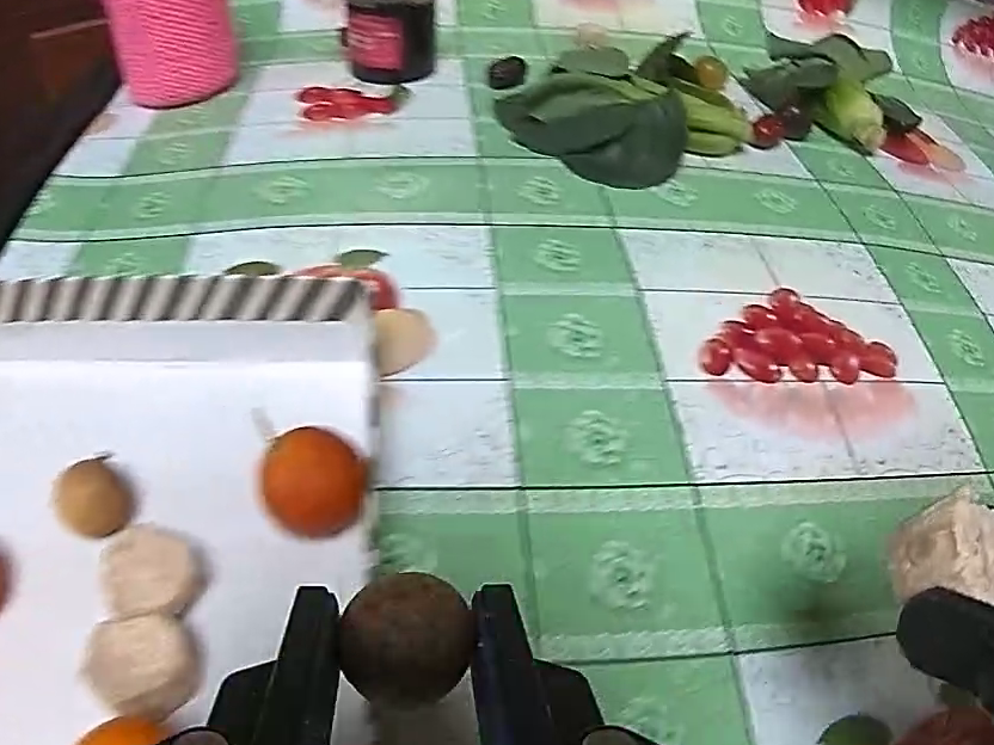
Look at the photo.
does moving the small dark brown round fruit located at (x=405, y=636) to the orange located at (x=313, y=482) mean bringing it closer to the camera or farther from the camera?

Farther

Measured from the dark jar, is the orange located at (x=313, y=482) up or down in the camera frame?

Down

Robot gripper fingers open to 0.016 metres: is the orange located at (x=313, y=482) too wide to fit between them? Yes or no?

Yes

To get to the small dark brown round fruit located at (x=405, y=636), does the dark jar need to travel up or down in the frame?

Down

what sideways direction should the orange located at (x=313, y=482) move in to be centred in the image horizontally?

Right

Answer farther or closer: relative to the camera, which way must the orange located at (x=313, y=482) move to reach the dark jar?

Farther

